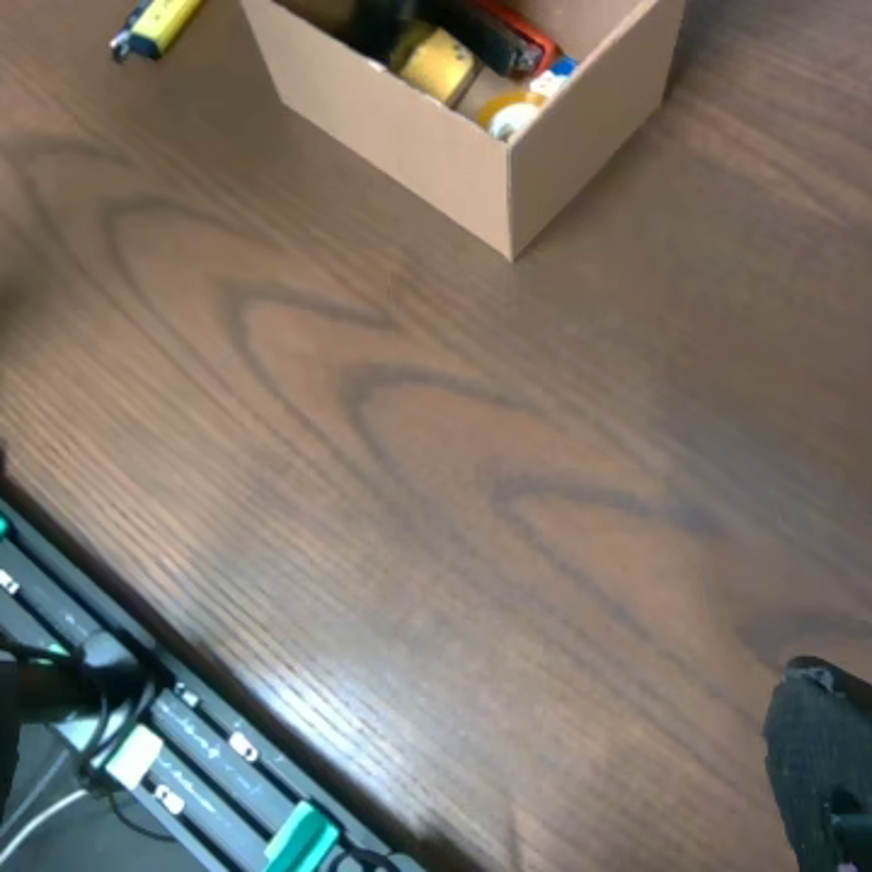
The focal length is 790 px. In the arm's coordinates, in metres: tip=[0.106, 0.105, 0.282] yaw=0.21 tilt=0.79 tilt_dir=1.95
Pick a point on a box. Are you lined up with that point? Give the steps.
Box: at (497, 182)
Where the gripper would land if lowered straight down: (489, 719)
Offset right in the picture ≈ 0.017 m
Offset up in the picture ≈ 0.248 m
Picture right, in the arm's axes = (cos(yaw), sin(yaw)) = (cos(0.21), sin(0.21)) = (0.978, 0.208)
Picture up, in the arm's axes = (-sin(yaw), cos(yaw)) = (-0.208, 0.978)
Move = offset right × picture right + offset up × picture up = 0.017 × (0.978, 0.208) + 0.248 × (-0.208, 0.978) = (-0.035, 0.246) m
Target = tip + move = (0.106, 0.105) + (-0.035, 0.246) = (0.071, 0.351) m
Distance to move = √((-0.035)² + 0.246²) = 0.248 m
Lined up (within 0.02 m)? 0.248 ≥ 0.02, so no
